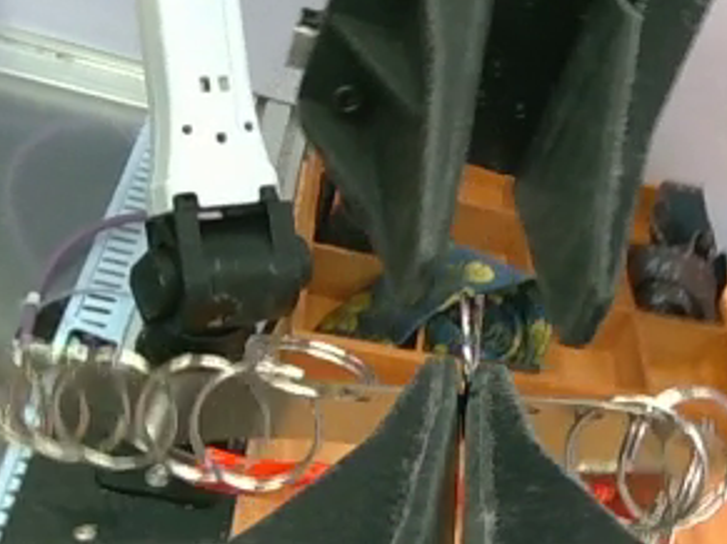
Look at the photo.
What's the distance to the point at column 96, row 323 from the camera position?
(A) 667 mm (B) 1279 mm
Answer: (A) 667 mm
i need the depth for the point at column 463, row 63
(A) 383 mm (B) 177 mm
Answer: (B) 177 mm
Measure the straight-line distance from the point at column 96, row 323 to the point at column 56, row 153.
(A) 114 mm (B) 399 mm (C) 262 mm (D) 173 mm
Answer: (D) 173 mm
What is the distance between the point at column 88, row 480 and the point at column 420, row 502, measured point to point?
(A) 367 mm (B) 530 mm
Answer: (B) 530 mm
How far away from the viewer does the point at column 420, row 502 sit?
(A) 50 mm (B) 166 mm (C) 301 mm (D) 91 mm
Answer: (D) 91 mm
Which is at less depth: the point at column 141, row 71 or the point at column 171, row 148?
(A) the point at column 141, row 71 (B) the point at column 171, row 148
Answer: (B) the point at column 171, row 148
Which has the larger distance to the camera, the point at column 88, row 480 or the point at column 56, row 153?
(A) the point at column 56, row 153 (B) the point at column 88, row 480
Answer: (A) the point at column 56, row 153
